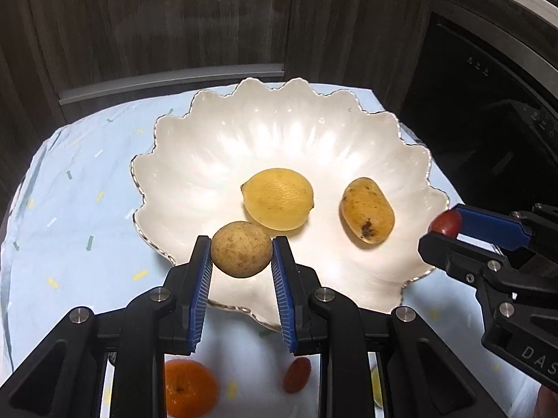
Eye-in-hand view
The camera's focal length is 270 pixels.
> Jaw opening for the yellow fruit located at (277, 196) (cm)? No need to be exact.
I'd put it at 6 centimetres.
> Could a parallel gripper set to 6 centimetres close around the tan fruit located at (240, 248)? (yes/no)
Yes.
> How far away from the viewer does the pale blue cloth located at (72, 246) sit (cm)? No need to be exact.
Roughly 22 centimetres from the viewpoint.
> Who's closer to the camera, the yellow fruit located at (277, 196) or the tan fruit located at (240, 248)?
The tan fruit.
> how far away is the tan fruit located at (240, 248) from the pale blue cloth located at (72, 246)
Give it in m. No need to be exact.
Around 0.21 metres.
